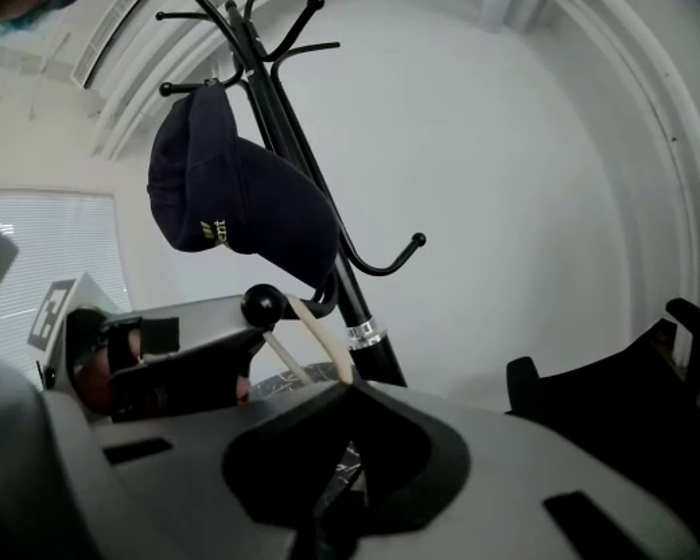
- Is there a ball-tipped hook in view? Reply YES or NO.
= YES.
